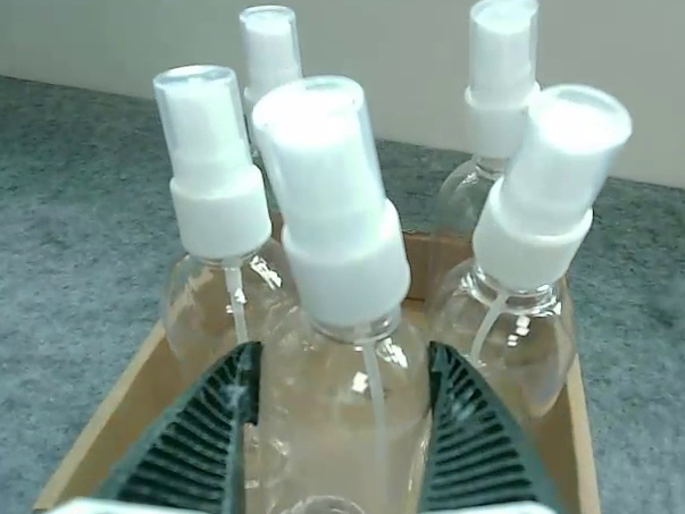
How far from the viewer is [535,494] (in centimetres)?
7.9

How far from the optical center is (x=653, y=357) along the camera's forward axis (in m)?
0.23

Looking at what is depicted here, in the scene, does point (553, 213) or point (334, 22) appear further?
point (334, 22)

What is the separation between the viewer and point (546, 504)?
3.03 inches

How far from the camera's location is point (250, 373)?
0.363ft

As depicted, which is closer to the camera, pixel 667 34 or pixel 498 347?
pixel 498 347

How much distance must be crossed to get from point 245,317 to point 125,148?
295mm

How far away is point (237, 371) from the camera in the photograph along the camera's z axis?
11.0 cm

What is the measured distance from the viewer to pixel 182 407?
3.80 inches

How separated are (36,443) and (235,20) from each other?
31.7 centimetres

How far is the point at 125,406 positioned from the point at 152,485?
101mm

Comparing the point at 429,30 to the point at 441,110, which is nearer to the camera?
the point at 429,30

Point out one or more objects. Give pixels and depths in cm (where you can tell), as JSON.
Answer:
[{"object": "straight-topped bottle", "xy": [209, 287], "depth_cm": 13.9}, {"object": "tilted-top bottle", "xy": [520, 329], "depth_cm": 12.8}, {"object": "clear bottle", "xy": [334, 436]}, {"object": "cardboard box", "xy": [100, 431], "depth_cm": 16.0}, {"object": "pale wall", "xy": [95, 34], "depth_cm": 44.5}]

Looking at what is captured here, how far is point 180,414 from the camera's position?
3.73 inches

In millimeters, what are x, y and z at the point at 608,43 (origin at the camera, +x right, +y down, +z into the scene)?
(165, -132, 315)

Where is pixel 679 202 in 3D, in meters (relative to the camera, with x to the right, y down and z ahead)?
(0.223, -0.036, 0.334)

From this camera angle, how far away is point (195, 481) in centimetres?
8.4

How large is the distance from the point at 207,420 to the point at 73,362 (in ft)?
0.56
